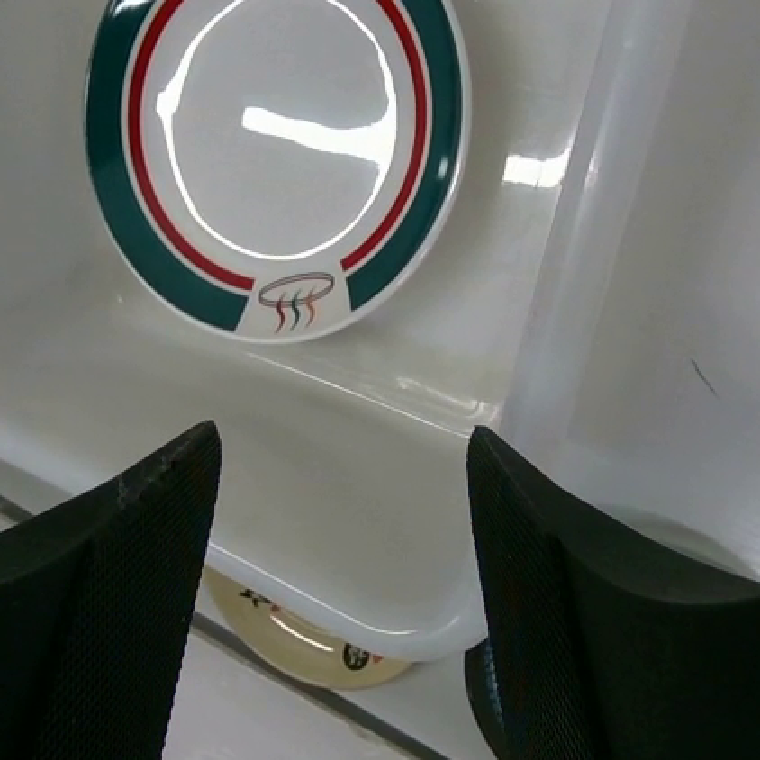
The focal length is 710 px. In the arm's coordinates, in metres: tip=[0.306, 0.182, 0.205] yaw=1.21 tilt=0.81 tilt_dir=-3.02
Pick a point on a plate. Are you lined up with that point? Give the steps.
Plate: at (278, 90)
Spot straight below the gripper: (538, 327)
Offset right in the image ≈ -0.120 m
Offset up in the image ≈ 0.105 m
Image right, in the arm's axes = (cos(yaw), sin(yaw)) = (cos(1.21), sin(1.21)) = (0.353, 0.936)
Image up, in the arm's axes = (-sin(yaw), cos(yaw)) = (-0.936, 0.353)
Move = offset right · image right + offset up · image up = -0.120 · (0.353, 0.936) + 0.105 · (-0.936, 0.353) = (-0.141, -0.075) m
New position = tip + move = (0.306, 0.182) + (-0.141, -0.075) = (0.165, 0.107) m
Length of the move = √((-0.141)² + (-0.075)²) = 0.160 m
Lined up (within 0.02 m)? 0.160 ≥ 0.02, so no
